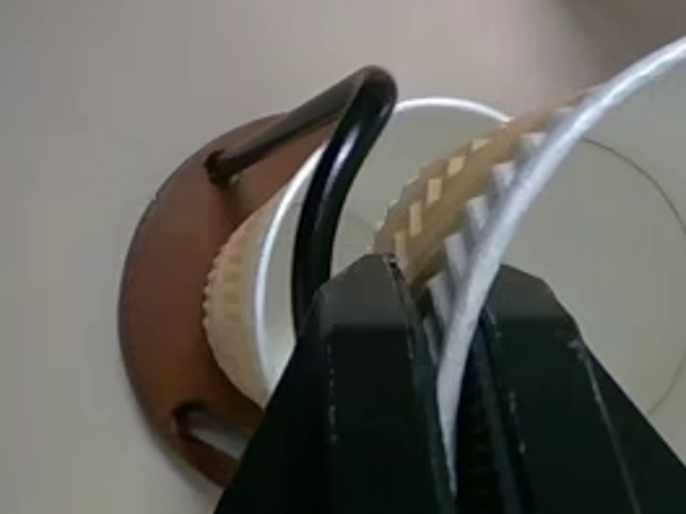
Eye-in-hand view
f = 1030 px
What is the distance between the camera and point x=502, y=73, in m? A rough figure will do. about 0.31 meters
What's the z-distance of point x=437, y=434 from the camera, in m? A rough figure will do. about 0.07 meters
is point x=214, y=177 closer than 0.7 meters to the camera yes
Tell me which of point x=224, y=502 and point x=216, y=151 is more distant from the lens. point x=216, y=151
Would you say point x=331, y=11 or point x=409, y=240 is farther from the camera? point x=331, y=11
